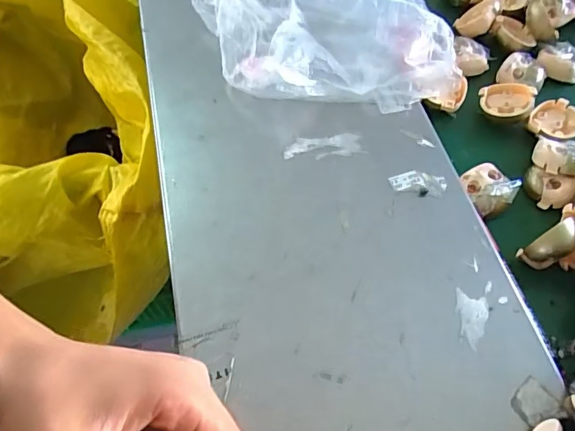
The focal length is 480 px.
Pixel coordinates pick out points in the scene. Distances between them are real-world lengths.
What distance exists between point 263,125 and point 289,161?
47 millimetres

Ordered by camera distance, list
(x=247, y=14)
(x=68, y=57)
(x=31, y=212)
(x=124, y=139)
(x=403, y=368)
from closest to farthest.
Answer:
(x=403, y=368)
(x=247, y=14)
(x=31, y=212)
(x=124, y=139)
(x=68, y=57)

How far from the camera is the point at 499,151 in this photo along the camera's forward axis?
449 mm

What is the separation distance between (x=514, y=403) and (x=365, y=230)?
0.505 feet

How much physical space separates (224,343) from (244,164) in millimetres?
151

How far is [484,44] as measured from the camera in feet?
1.64

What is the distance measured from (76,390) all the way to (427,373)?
207 millimetres

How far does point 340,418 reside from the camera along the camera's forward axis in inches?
11.78

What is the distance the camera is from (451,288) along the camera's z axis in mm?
337

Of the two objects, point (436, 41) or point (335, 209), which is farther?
point (436, 41)

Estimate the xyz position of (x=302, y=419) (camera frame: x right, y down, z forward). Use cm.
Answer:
(1.0, 12.7, 30.0)

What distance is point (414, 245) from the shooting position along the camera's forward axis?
0.36 m

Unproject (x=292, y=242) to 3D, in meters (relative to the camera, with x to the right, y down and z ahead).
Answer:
(0.005, 0.020, 0.357)

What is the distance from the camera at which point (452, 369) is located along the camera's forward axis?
0.31 metres

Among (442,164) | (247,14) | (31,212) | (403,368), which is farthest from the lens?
(31,212)

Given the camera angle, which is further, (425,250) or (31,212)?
(31,212)

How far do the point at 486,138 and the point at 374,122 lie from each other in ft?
0.41

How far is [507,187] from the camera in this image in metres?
0.39

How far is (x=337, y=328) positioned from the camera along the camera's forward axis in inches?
12.84

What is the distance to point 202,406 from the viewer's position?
0.22 m

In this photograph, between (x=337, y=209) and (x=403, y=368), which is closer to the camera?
(x=403, y=368)

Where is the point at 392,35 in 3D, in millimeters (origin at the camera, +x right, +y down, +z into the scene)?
(101, -171, 446)

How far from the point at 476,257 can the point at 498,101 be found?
19.0cm
